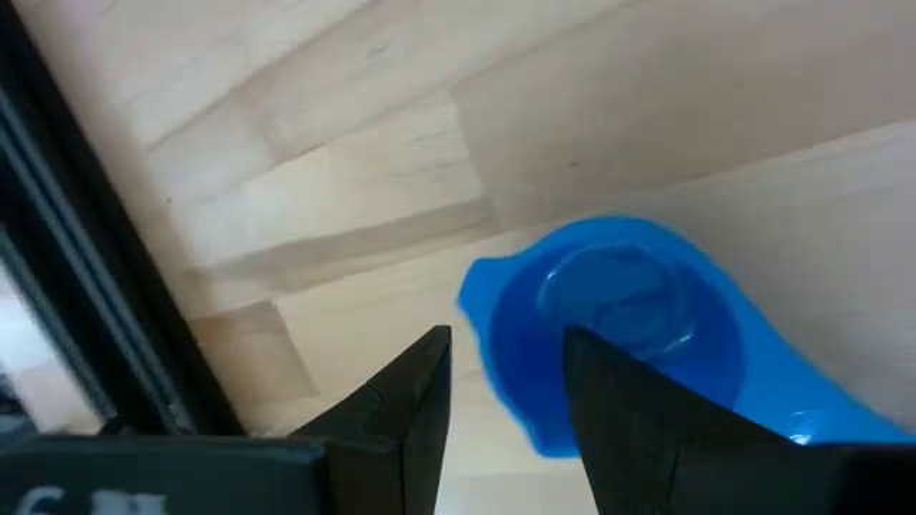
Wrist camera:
Query: State the gripper-frame displacement from the fingertips to the light blue cup. Report lengths in millimetres.
Result: right 33; up 7; forward 23
